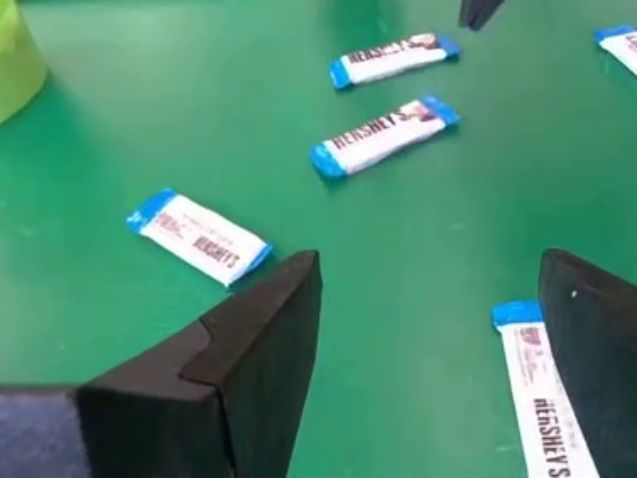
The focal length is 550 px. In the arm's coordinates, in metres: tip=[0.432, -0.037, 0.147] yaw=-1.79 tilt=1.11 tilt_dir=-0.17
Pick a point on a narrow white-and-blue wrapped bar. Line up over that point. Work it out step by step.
Narrow white-and-blue wrapped bar: pixel (541, 409)
Going straight down, the gripper lands: below the picture
Error right in the picture ≈ 0.039 m
Error up in the picture ≈ 0.027 m
Picture right, in the arm's axes = (cos(yaw), sin(yaw)) = (cos(-1.79), sin(-1.79)) = (-0.217, -0.976)
Picture up, in the arm's axes = (-sin(yaw), cos(yaw)) = (0.976, -0.217)
Move = error right × picture right + error up × picture up = 0.039 × (-0.217, -0.976) + 0.027 × (0.976, -0.217) = (0.018, -0.044) m
Target = tip + move = (0.432, -0.037) + (0.018, -0.044) = (0.450, -0.081) m
Length of the move = √(0.018² + (-0.044)²) = 0.048 m
Lined up already (within 0.02 m)? 0.048 ≥ 0.02, so no
